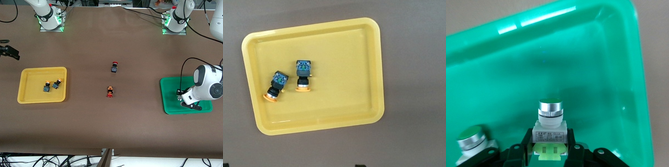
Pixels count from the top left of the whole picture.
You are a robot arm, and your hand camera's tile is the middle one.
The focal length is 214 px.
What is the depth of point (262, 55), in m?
0.55
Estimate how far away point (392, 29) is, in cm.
52.7
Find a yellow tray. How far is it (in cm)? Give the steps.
Pixel: (313, 28)
Opposite edges: (249, 85), (381, 68)
Apparent size = sqrt((381 - 249)**2 + (85 - 68)**2) = 133 px
Physical size ~ 33.4 cm
Distance from the camera = focal length * physical size / apparent size = 214 * 33.4 / 133 = 53.7 cm
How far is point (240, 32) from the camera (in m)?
0.53
